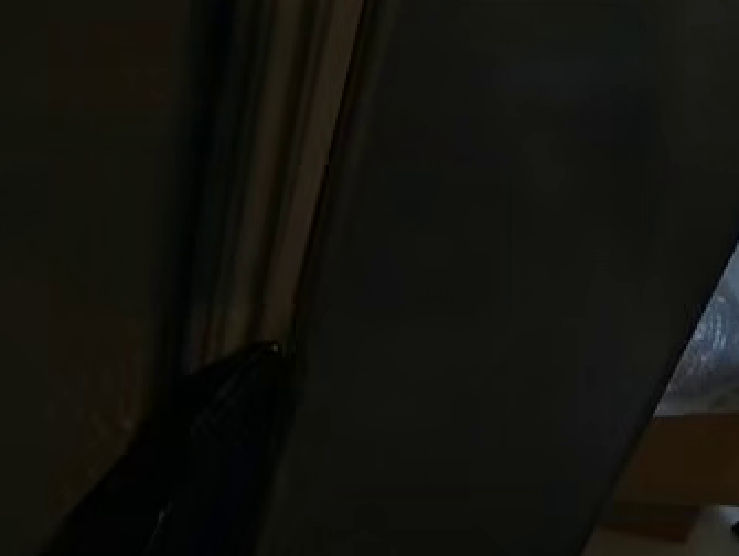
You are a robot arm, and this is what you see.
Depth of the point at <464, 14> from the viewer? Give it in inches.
3.3

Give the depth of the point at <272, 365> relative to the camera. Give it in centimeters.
10.4

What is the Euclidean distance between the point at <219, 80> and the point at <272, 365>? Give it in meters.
0.032

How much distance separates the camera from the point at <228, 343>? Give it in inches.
4.2

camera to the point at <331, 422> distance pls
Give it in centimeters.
11.5

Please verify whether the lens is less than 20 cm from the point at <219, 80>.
Yes

